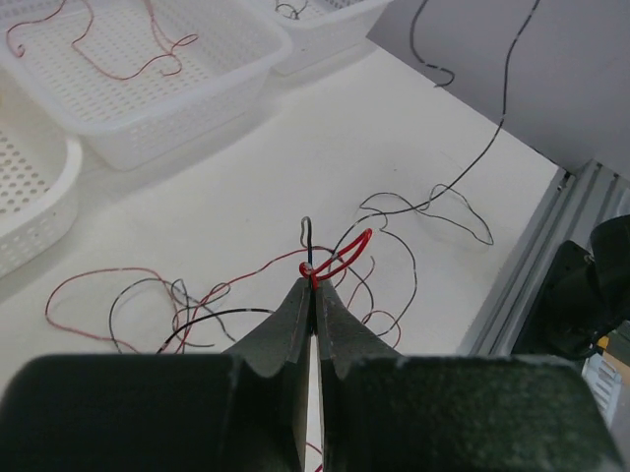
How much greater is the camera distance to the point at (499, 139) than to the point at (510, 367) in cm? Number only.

56.6

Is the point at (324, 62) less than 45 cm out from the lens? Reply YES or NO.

NO

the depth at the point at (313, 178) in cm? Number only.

47.7

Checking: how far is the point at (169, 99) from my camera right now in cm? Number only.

35.2

